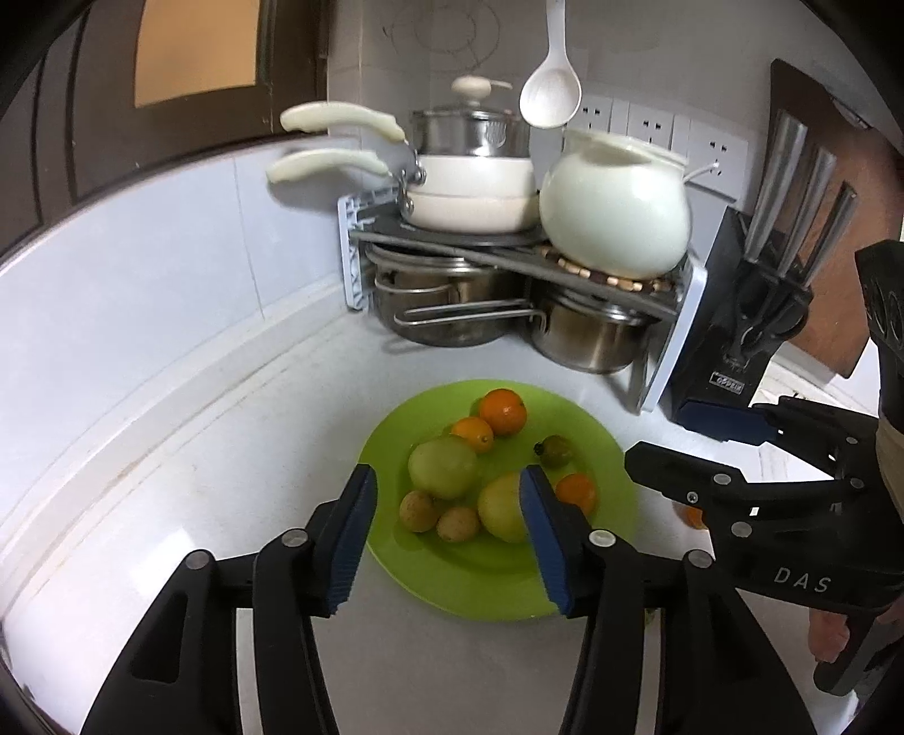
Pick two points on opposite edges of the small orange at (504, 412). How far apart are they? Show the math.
Physical span ≈ 4.1 cm
Opposite edges: (488, 393), (520, 430)
Span in pixels = √((520 − 488)² + (430 − 393)²) = 49 px
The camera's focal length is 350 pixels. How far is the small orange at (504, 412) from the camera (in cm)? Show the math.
Distance = focal length × physical span / span in pixels = 350 × 4.1 / 49 = 29.3 cm
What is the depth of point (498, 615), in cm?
17.3
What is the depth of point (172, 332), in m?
0.270
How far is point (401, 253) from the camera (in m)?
0.356
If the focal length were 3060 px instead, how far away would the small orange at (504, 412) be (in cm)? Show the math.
Distance = focal length × physical span / span in pixels = 3060 × 4.1 / 49 = 256.0 cm
